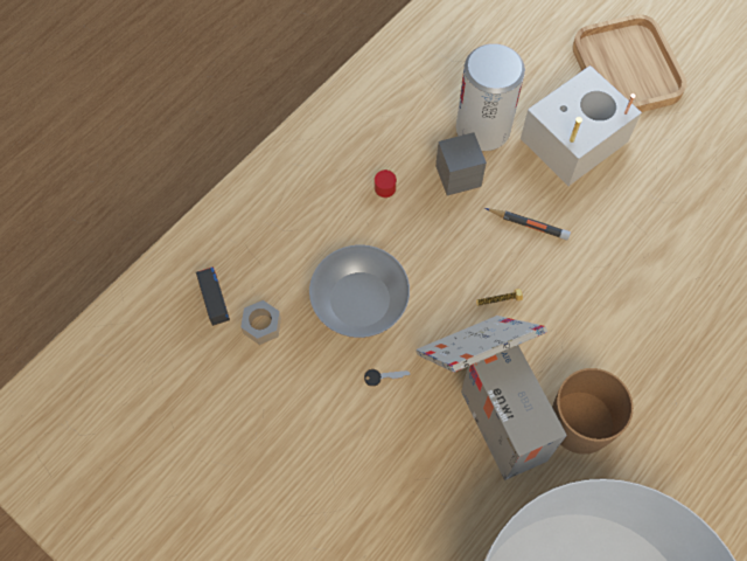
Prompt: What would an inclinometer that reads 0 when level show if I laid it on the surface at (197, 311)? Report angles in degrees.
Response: 0

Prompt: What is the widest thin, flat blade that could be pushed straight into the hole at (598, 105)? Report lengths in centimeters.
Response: 4

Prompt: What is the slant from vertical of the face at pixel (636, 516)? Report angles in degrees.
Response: 4

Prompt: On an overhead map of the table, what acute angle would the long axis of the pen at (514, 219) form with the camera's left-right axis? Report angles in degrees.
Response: 21

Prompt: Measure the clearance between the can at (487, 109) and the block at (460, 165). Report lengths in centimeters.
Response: 1

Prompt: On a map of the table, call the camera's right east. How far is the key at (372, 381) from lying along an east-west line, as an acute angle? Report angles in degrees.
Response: 15

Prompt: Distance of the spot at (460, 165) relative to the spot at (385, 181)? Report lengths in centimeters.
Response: 9

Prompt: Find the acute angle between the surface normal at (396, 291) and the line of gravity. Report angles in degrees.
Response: 42

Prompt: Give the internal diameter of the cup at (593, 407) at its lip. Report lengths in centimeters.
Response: 7

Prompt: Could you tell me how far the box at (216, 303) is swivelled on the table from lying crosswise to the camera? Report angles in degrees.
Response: 71

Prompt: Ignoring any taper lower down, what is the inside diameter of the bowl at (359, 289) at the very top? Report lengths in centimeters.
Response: 11

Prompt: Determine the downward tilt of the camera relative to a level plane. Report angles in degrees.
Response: 66

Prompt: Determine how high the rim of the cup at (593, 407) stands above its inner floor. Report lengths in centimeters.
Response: 6

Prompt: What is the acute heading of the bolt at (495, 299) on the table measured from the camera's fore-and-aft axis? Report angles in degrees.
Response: 79

